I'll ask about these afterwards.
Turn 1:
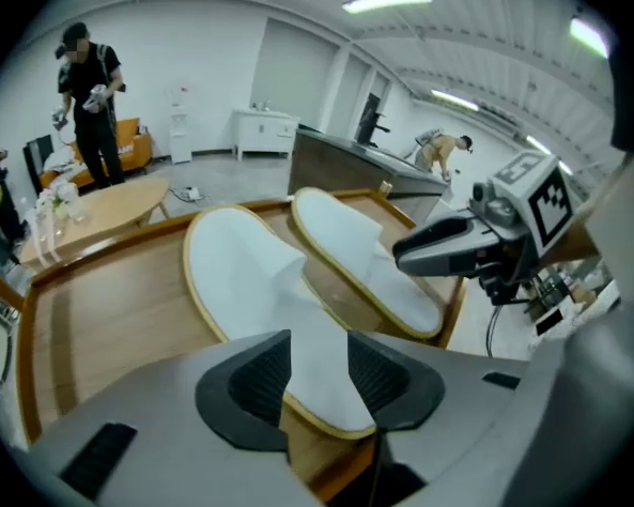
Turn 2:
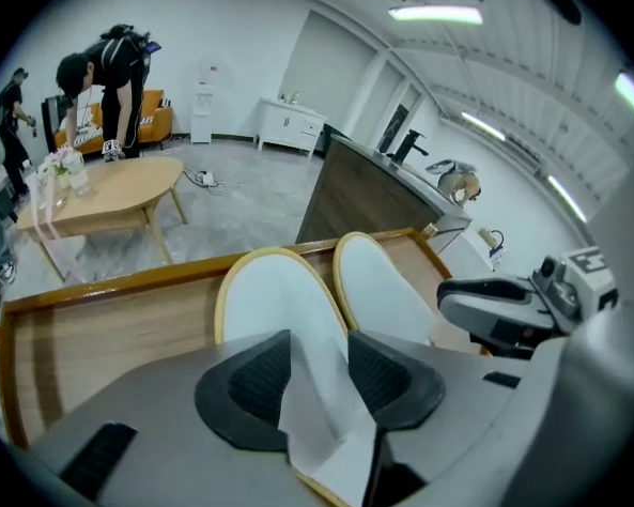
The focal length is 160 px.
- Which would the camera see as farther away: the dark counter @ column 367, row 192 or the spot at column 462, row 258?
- When the dark counter @ column 367, row 192 and the spot at column 462, row 258 are compared by camera distance, the farther is the spot at column 462, row 258.
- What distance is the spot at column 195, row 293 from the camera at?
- The camera is separated from the spot at column 195, row 293 by 11.5 cm.
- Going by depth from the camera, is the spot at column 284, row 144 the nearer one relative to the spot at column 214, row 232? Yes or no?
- no
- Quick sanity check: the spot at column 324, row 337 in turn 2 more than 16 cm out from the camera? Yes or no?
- no
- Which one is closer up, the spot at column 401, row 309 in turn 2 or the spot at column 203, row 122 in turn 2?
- In the depth comparison of the spot at column 401, row 309 in turn 2 and the spot at column 203, row 122 in turn 2, the closer one is the spot at column 401, row 309 in turn 2.
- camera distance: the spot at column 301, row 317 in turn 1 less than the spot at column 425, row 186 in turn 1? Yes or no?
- yes
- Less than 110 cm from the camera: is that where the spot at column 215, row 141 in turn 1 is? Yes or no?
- no
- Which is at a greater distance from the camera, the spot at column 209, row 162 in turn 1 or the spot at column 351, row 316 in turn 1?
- Of the spot at column 209, row 162 in turn 1 and the spot at column 351, row 316 in turn 1, the camera is farther from the spot at column 209, row 162 in turn 1.
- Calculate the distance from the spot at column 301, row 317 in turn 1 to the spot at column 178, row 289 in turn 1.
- The straight-line distance between the spot at column 301, row 317 in turn 1 and the spot at column 178, row 289 in turn 1 is 12.1 cm.
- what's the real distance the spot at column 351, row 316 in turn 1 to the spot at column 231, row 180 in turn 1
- Going straight from the spot at column 351, row 316 in turn 1 to the spot at column 231, row 180 in turn 1 covers 207.3 cm.
